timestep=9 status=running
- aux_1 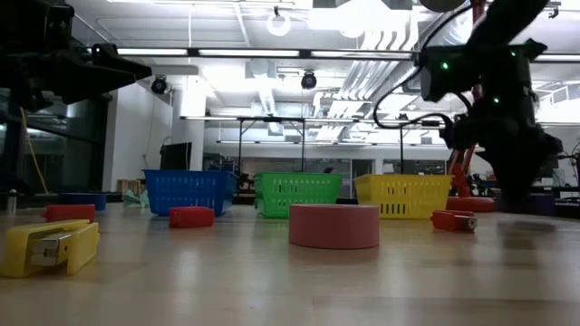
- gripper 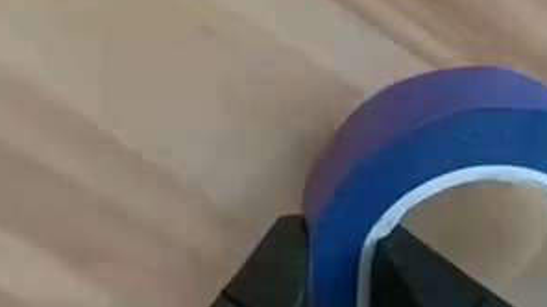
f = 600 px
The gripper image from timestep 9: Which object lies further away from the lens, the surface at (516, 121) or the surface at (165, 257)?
The more distant is the surface at (165, 257).
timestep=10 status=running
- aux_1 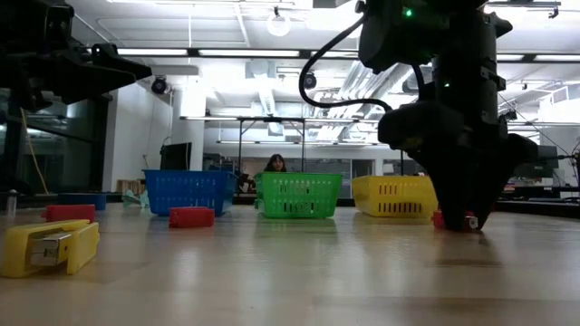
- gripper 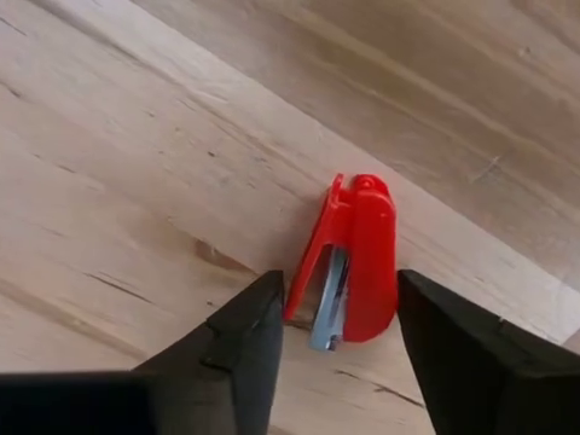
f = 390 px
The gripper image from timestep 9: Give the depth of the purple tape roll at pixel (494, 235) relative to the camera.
140 millimetres from the camera.
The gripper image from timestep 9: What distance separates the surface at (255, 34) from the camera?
I'd say 124 millimetres.
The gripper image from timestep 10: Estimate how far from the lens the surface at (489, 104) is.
Depth: 89 millimetres.
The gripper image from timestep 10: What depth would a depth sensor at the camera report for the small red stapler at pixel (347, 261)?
It's 102 millimetres away.
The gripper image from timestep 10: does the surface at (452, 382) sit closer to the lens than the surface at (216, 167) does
Yes.
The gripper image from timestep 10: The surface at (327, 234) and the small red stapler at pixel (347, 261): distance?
Best guess: 10 millimetres.
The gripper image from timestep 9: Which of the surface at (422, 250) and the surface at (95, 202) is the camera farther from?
The surface at (95, 202) is farther.
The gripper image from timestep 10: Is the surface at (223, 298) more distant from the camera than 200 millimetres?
No.
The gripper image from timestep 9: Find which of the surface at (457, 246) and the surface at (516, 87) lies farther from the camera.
The surface at (457, 246) is farther.
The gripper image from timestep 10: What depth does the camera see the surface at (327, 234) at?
99 millimetres or so.
